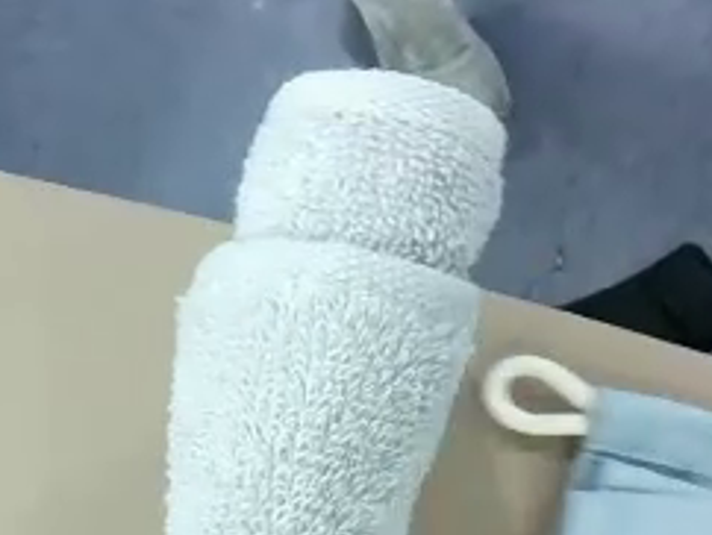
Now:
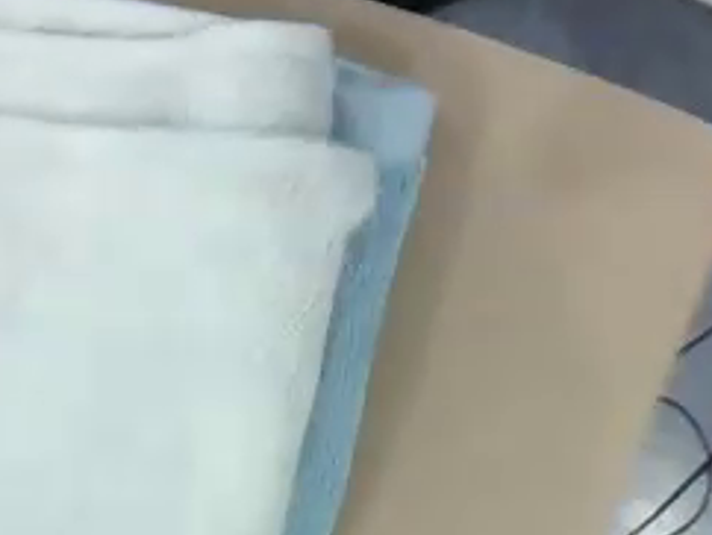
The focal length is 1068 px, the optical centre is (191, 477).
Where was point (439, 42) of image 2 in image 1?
out of view
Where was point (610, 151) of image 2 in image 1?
out of view
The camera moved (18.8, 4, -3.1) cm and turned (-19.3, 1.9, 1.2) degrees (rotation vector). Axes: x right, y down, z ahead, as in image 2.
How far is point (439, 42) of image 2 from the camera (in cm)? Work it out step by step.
Same point in image 1: out of view, so can't triangulate
Depth ≈ 28.1 cm
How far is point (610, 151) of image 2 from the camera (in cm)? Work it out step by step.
Same point in image 1: out of view, so can't triangulate
Depth ≈ 28.0 cm
